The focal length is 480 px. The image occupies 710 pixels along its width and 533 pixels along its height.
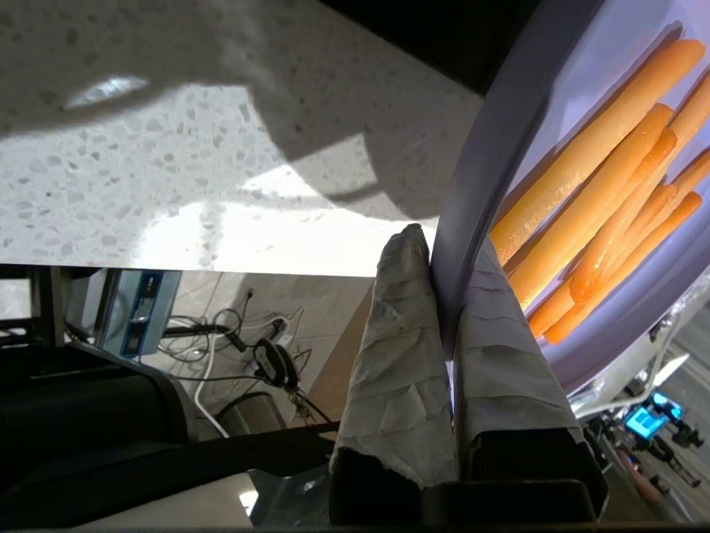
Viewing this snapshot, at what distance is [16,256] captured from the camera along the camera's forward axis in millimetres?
144

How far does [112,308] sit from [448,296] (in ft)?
2.933

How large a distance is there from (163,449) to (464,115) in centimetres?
34.2

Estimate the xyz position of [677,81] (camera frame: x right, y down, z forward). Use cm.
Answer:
(10.2, -5.9, 14.6)

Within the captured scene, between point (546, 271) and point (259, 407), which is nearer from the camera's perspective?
point (546, 271)

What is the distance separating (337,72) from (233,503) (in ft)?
1.087

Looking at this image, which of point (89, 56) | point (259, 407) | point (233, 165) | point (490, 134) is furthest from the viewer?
point (259, 407)

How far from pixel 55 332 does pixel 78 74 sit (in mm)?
729

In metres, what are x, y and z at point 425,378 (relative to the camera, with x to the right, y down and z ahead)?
(0.013, 0.020, 0.086)

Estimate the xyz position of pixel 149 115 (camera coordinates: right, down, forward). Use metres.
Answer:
(-0.057, -0.042, 0.139)

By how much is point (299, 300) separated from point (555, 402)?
1509 millimetres

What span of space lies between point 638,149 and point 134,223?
16.4cm

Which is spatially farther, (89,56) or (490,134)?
(89,56)

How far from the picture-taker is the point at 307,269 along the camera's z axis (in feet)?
0.696

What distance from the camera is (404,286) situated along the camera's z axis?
0.106 m

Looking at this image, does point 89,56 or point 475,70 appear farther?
point 475,70

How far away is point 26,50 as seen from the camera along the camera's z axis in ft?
0.381

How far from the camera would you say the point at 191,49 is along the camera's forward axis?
0.133 m

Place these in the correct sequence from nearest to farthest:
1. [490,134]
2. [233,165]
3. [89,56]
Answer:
[490,134]
[89,56]
[233,165]

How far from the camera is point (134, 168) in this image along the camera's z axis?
146 millimetres

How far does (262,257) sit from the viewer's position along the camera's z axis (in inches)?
7.64

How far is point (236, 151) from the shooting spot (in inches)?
6.28

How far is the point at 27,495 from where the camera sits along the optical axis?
1.087ft
